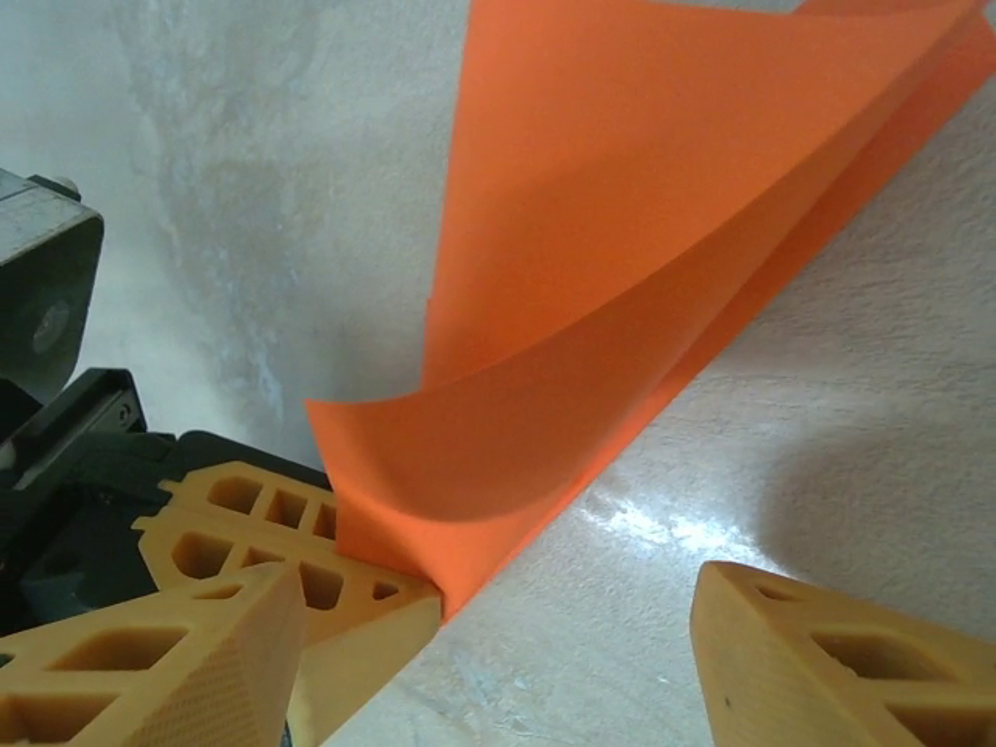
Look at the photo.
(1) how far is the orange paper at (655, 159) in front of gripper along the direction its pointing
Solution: 29 mm
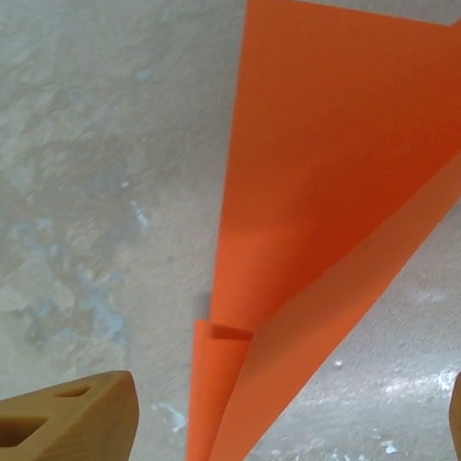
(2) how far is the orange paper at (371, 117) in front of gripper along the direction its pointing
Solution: 65 mm
